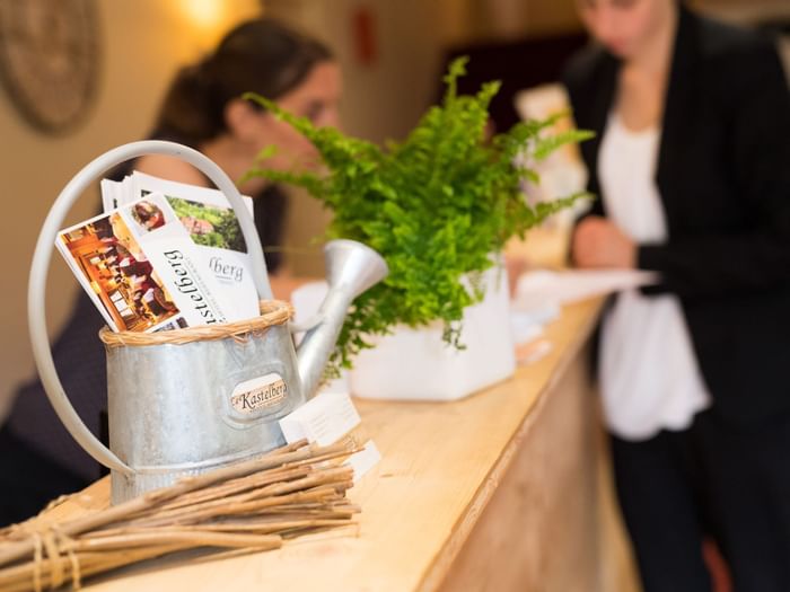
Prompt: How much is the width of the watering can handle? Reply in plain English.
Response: Around 0.24 m across.

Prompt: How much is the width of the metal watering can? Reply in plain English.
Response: Around 0.36 m across.

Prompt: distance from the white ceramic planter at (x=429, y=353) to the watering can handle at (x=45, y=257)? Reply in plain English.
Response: Just about 0.68 m.

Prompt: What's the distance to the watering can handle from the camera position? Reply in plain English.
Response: 1.41 m, roughly.

